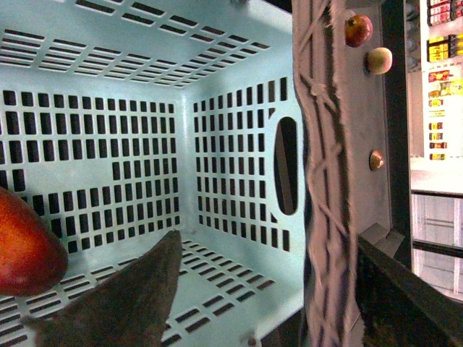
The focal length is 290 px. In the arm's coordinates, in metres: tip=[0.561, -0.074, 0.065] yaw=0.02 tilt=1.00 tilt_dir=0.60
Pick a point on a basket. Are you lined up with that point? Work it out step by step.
Basket: pixel (145, 108)
Spot straight below the gripper: (256, 237)
Offset right in the picture ≈ 0.136 m, ignoring height (the point only appears left of the landing spot because of the viewpoint)
Offset up in the picture ≈ 0.091 m
Picture right, in the arm's axes = (cos(yaw), sin(yaw)) = (cos(0.02), sin(0.02)) = (1.000, 0.020)
Picture up, in the arm's axes = (-sin(yaw), cos(yaw)) = (-0.020, 1.000)
Move = offset right * picture right + offset up * picture up = 0.136 * (1.000, 0.020) + 0.091 * (-0.020, 1.000) = (0.134, 0.094) m
Target = tip + move = (0.561, -0.074) + (0.134, 0.094) = (0.695, 0.020) m
Distance to move = sqrt(0.134^2 + 0.094^2) = 0.164 m
Lined up (within 0.02 m)? 0.164 >= 0.02, so no
